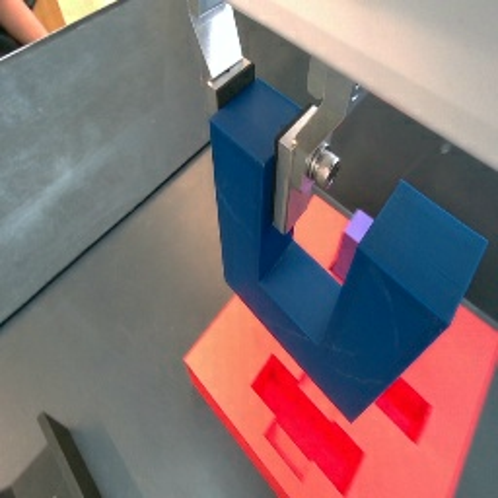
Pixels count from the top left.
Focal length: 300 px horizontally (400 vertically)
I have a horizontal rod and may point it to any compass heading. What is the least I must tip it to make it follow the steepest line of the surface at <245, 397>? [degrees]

1 deg

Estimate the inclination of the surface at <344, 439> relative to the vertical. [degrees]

1 deg

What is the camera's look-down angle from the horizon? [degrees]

53 deg

